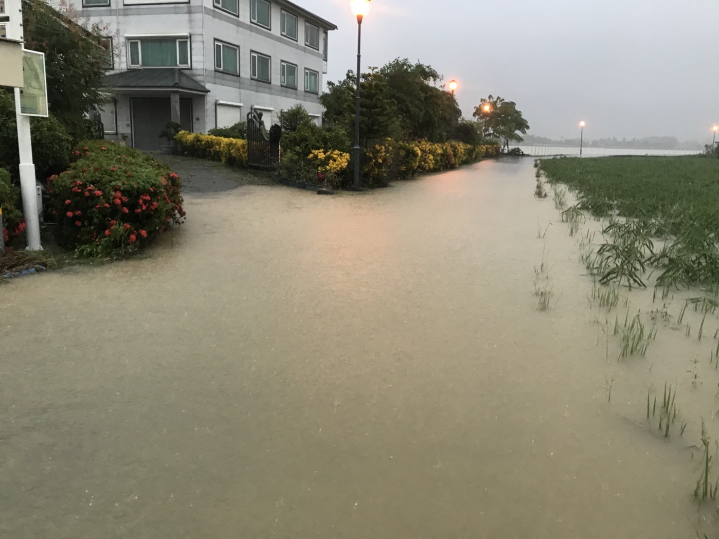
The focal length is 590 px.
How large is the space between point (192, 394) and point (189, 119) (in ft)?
97.2

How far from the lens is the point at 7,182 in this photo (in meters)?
6.64

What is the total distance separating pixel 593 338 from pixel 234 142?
16277mm

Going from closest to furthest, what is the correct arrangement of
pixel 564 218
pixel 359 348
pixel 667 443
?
1. pixel 667 443
2. pixel 359 348
3. pixel 564 218

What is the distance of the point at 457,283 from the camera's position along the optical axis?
21.1 ft

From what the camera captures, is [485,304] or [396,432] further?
[485,304]

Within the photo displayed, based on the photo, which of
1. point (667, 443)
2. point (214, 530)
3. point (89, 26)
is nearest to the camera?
point (214, 530)

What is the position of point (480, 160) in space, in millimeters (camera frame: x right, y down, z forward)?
(8925, -7995, 43469)

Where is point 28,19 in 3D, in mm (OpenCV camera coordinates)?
(-4810, -3642, 8602)

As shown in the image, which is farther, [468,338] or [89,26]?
[89,26]

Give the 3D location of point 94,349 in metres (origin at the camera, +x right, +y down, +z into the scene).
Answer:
(-1.92, 0.58, 4.28)

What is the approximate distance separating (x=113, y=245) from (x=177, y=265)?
906 millimetres

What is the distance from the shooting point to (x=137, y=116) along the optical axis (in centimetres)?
3091

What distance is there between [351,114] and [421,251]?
34.1ft

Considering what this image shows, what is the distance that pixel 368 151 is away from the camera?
16.6 metres

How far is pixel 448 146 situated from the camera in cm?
2891

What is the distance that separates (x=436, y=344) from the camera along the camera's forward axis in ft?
14.9

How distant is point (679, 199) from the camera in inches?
532

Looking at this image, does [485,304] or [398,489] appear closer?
[398,489]

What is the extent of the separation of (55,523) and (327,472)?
3.86 ft

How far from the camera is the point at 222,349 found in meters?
4.33

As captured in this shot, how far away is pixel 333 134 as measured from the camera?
1622 cm

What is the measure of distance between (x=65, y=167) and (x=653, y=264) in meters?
7.95
